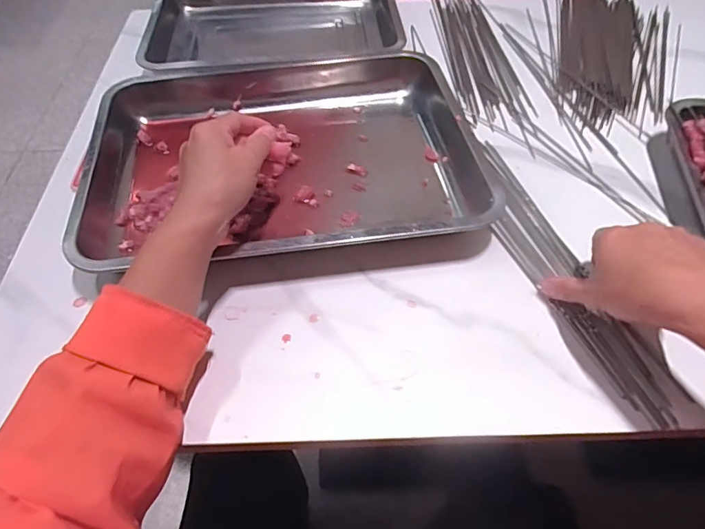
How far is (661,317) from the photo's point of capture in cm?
31.5

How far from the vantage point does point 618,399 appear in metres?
0.372

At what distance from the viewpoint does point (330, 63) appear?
0.579m

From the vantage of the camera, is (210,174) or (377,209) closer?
(210,174)

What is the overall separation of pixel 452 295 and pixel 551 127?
0.279m

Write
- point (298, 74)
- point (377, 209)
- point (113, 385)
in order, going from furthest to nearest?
point (298, 74) → point (377, 209) → point (113, 385)

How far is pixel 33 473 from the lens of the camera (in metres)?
0.263

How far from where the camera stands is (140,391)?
0.980 feet

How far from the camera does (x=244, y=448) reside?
349mm

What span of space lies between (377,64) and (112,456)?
502 millimetres

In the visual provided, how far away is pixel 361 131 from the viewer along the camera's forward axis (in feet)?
1.872

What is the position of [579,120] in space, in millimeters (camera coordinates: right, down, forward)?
(266, -169, 583)

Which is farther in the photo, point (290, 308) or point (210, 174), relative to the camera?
point (290, 308)

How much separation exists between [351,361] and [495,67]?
0.480 metres

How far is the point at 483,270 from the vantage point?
1.462 feet

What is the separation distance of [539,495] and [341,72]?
965mm

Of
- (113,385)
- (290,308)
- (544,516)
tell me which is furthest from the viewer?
(544,516)

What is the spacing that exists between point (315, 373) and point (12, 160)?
1672 mm

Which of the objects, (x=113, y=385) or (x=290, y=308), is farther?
(x=290, y=308)

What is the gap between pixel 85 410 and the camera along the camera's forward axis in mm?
272

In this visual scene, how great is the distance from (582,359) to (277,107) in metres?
0.432

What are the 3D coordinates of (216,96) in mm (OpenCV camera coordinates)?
(-181, -223, 622)

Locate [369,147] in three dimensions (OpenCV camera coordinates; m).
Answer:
(0.018, -0.135, 0.552)
